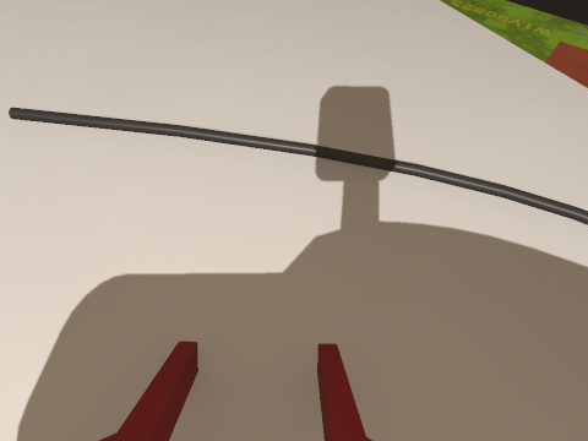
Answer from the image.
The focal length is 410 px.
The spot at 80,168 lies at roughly 7.4 inches from the camera.
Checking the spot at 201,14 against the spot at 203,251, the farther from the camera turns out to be the spot at 201,14.
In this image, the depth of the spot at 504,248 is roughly 6.9 inches.
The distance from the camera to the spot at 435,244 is 6.8 inches.
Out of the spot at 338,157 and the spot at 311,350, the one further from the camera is the spot at 338,157.
